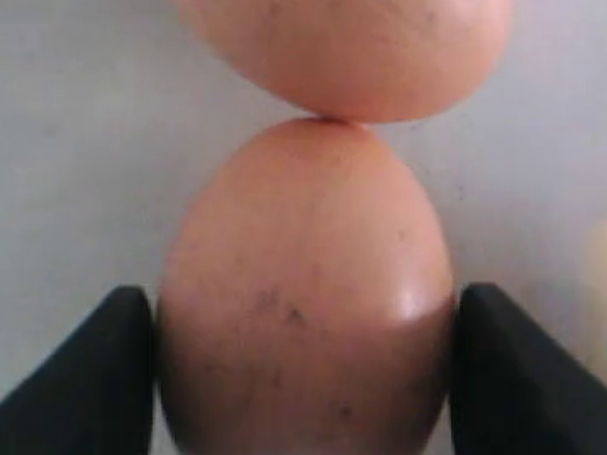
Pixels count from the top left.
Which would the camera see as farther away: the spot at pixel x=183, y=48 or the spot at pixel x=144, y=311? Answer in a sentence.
For the spot at pixel x=183, y=48 versus the spot at pixel x=144, y=311, the deeper object is the spot at pixel x=183, y=48.
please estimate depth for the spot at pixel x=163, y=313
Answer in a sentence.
The spot at pixel x=163, y=313 lies at roughly 109 millimetres from the camera.
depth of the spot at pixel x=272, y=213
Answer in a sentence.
The distance between the lens and the spot at pixel x=272, y=213 is 102 millimetres.
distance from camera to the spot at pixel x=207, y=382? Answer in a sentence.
The distance from the camera to the spot at pixel x=207, y=382 is 103 millimetres.
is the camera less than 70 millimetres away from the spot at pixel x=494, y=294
Nope.
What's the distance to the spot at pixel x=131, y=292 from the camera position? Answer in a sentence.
The spot at pixel x=131, y=292 lies at roughly 119 millimetres from the camera.
